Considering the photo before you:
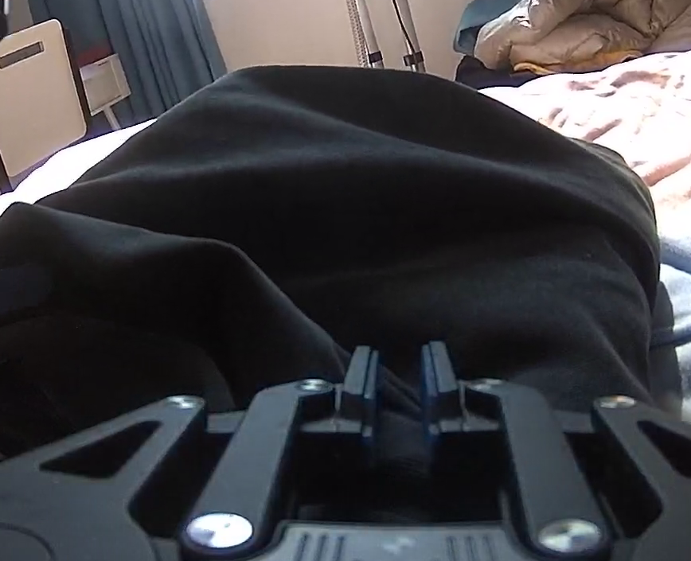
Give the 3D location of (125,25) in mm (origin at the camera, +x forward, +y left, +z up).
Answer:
(1768, 759, 836)

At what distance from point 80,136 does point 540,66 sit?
119.1 cm

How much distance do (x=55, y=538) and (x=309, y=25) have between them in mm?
1842

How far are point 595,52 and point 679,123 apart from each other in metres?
0.740

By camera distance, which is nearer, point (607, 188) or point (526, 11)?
point (607, 188)

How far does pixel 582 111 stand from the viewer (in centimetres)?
45.1

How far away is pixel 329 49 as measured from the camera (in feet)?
5.683

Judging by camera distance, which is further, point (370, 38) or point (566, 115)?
point (370, 38)

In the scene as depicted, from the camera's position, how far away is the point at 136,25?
69.34 inches

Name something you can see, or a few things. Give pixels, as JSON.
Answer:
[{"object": "single black knit garment", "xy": [329, 202]}]

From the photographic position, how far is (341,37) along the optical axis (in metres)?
1.699

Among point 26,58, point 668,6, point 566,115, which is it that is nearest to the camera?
point 566,115

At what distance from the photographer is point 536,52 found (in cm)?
108.8

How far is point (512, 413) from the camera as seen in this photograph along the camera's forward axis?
84 millimetres

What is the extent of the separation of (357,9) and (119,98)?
885 millimetres

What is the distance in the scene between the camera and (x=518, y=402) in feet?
0.288

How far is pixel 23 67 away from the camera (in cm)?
126.7

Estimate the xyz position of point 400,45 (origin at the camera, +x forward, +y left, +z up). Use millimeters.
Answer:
(1553, -148, 650)
